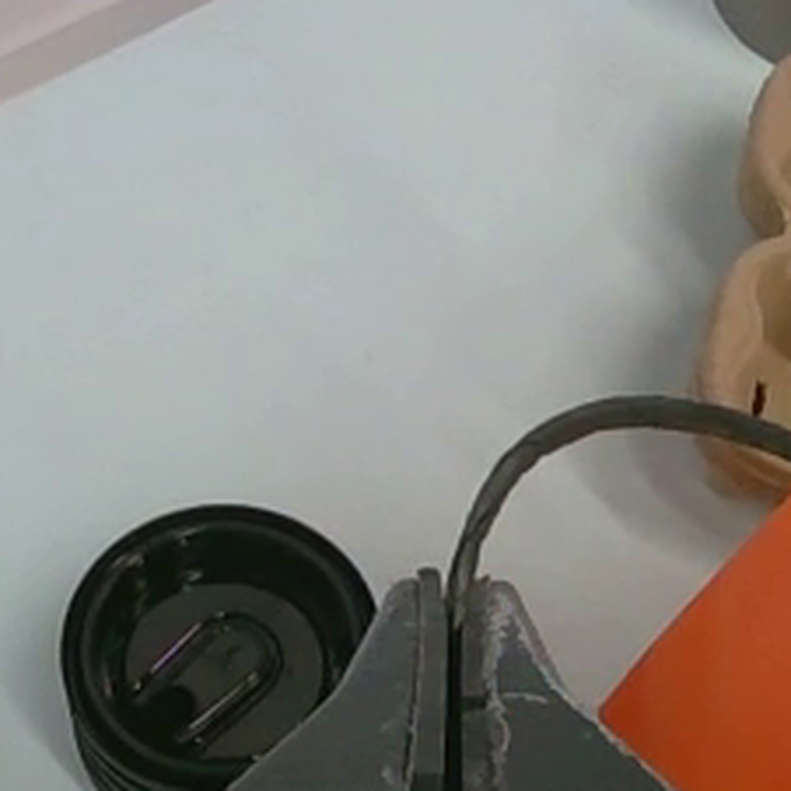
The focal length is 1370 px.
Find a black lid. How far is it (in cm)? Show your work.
Pixel: (215, 628)
Endpoints: (84, 757), (309, 532)
Span in the image = √((309 - 84)² + (757 - 532)²) = 318 px
Physical span ≈ 9.0 cm
Depth = focal length · physical span / span in the image = 1370 · 9.0 / 318 = 38.8 cm
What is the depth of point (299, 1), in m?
0.612
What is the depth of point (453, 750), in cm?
10.1
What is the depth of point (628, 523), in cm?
50.9
